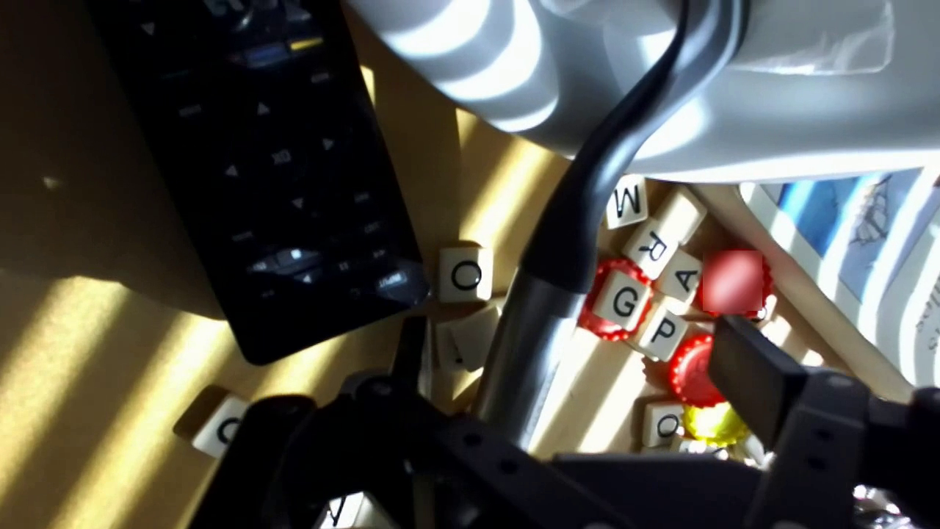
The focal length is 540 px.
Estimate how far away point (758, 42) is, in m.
0.158
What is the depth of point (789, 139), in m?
0.162
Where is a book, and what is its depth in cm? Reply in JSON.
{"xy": [843, 232], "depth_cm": 22.3}
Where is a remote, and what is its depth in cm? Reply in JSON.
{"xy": [239, 74], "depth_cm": 13.0}
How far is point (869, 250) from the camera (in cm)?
23.0
